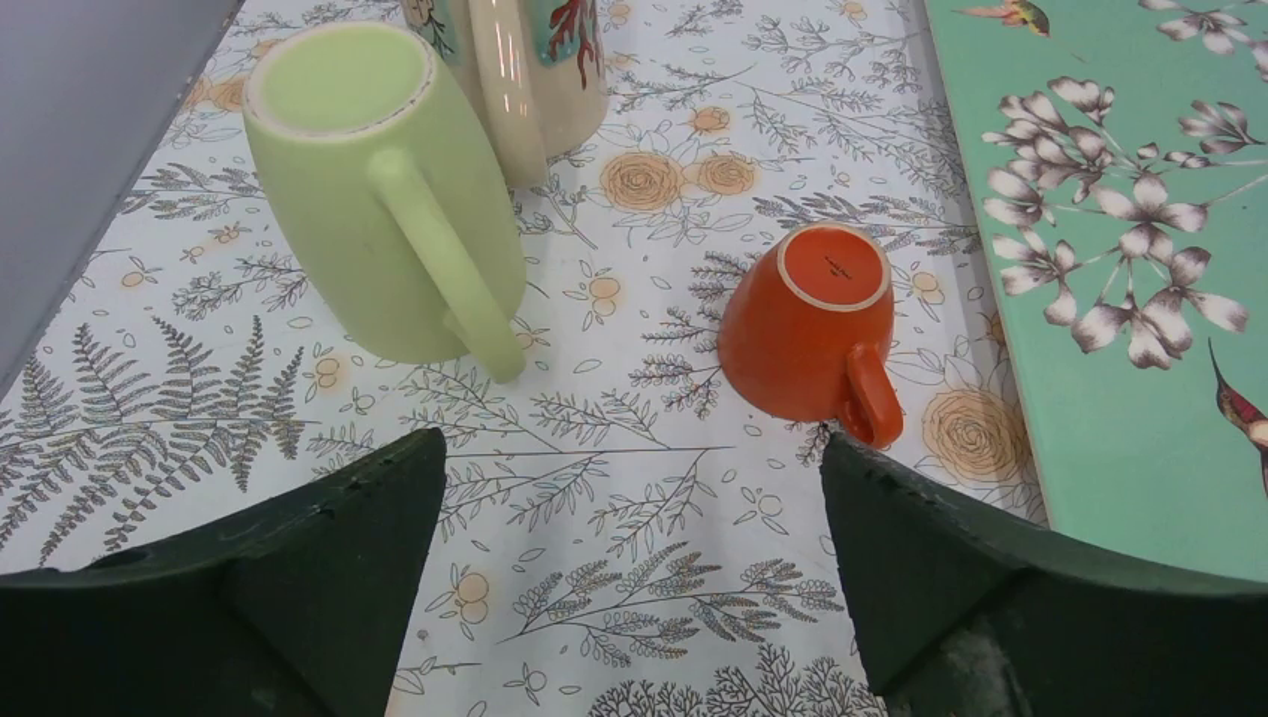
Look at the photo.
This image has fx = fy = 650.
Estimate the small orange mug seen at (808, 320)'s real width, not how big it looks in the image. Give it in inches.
2.5 in
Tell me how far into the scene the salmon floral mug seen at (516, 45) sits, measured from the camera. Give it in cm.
23.9 cm
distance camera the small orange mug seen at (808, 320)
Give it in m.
0.210 m
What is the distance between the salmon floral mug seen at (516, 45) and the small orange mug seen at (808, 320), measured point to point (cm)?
14.8 cm
